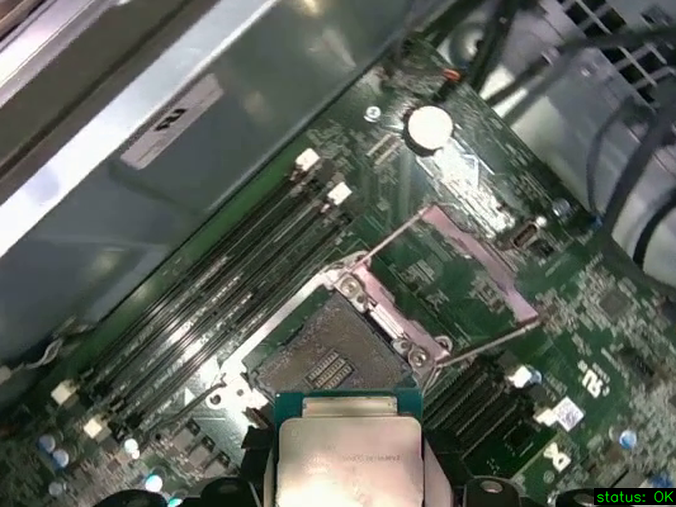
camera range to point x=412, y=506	14.6cm
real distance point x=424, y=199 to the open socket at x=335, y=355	8.6cm
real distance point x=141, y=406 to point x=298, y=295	9.1cm
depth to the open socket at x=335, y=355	23.6cm
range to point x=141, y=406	23.2cm
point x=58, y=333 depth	21.5cm
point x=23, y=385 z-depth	22.1cm
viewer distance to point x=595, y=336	24.8cm
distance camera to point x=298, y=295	23.8cm
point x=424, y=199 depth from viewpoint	24.4cm
